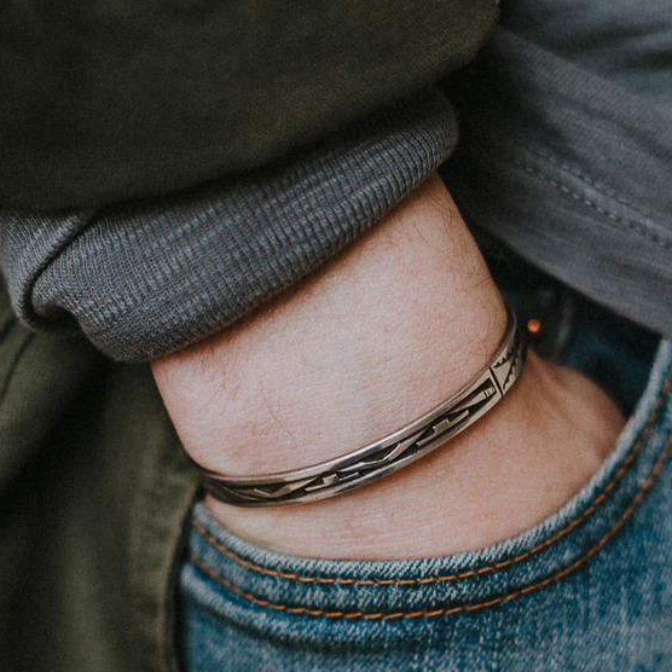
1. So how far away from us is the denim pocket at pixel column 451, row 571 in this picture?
42.2 centimetres
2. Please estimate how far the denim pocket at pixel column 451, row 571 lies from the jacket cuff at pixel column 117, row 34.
12.3 centimetres
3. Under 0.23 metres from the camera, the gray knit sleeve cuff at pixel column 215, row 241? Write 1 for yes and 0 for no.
0
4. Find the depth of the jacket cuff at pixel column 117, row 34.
38.9 centimetres
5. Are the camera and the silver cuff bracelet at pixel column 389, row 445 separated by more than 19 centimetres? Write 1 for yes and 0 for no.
1
